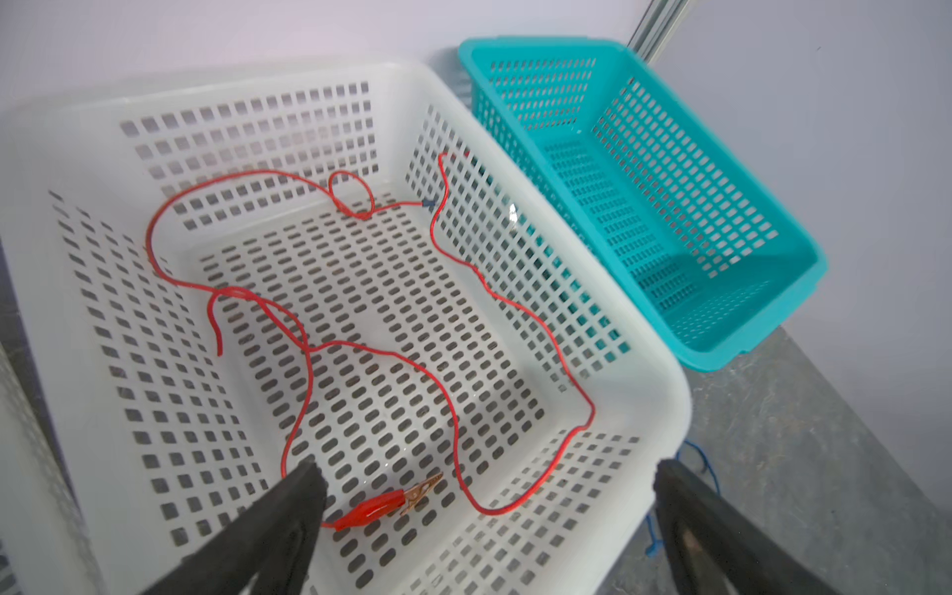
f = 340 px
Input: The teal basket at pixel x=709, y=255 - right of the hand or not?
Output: Yes
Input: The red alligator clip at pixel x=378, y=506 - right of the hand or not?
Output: No
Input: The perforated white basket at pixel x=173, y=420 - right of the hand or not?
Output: No
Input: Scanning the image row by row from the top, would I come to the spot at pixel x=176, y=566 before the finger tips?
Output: No.
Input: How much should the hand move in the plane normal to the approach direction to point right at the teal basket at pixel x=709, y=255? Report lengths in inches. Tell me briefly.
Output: Go 11 in to the right and 2 in down.
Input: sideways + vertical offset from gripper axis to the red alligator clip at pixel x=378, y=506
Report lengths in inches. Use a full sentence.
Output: It's 3 in to the left and 5 in down in the gripper's frame.
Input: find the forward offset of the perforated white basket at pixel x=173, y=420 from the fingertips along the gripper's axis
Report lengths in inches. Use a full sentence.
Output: The approach-axis offset between the TCP and the perforated white basket at pixel x=173, y=420 is 2 in.
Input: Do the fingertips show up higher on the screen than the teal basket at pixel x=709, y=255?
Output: No.
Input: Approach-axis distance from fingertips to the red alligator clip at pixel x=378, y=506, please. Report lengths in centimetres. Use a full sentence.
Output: Depth-wise, along the approach, the red alligator clip at pixel x=378, y=506 lies in front of the fingers by 7 cm.
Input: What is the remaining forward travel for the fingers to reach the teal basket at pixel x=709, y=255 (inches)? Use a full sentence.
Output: Ignoring sideways offset, the teal basket at pixel x=709, y=255 is ahead of the fingertips along the tool axis by 12 in.
